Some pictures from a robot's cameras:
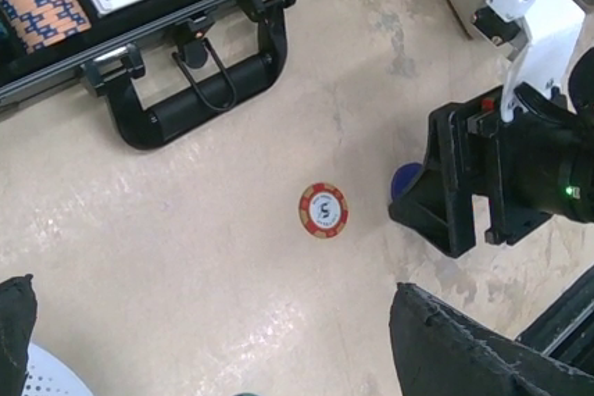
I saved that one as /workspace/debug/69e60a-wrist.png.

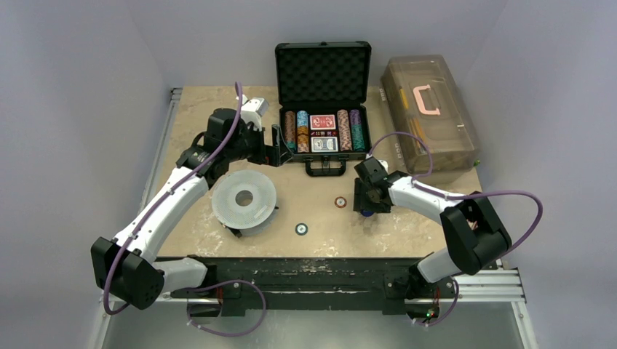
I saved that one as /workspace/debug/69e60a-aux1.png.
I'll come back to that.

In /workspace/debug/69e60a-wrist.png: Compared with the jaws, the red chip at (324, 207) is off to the right.
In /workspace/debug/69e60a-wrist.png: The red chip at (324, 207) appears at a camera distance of 17.1 in.
